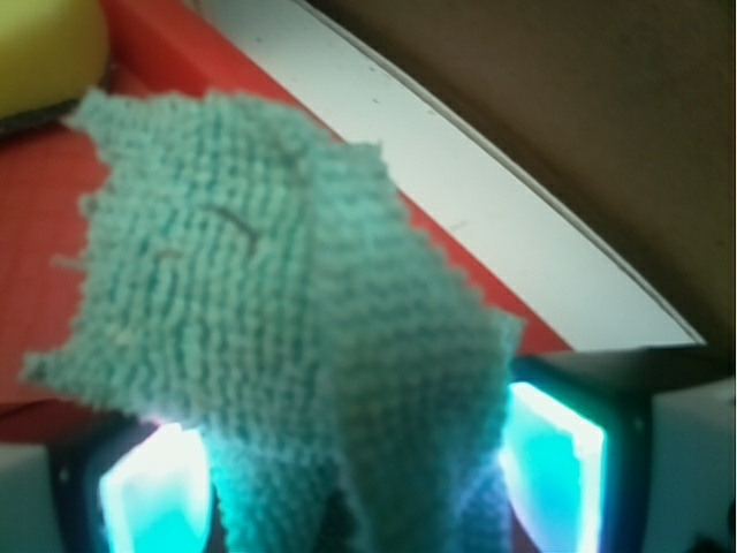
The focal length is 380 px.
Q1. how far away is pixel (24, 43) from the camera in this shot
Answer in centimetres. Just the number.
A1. 9.7

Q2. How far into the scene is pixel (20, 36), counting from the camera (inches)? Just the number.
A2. 3.8

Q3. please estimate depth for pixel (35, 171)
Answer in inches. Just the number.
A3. 4.4

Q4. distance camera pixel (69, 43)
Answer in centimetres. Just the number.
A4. 10.5

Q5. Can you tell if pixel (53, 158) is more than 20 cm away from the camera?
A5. no

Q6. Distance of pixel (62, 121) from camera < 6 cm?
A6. no

